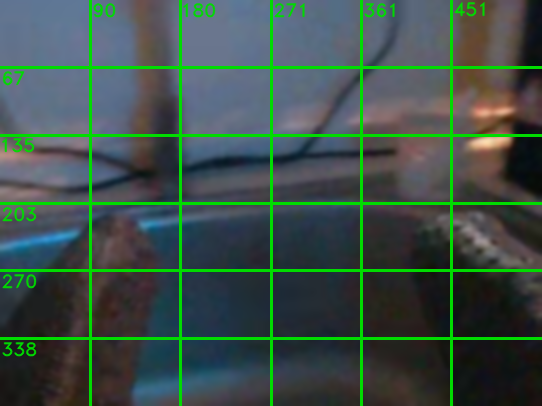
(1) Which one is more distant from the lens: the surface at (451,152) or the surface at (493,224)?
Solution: surface at (451,152)
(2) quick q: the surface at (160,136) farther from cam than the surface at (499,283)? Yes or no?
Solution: Yes.
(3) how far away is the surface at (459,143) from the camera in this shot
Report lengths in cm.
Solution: 55.4
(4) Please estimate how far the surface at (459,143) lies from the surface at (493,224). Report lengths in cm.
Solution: 48.2
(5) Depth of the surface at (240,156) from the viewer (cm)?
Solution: 61.4
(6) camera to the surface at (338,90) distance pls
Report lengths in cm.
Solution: 63.3
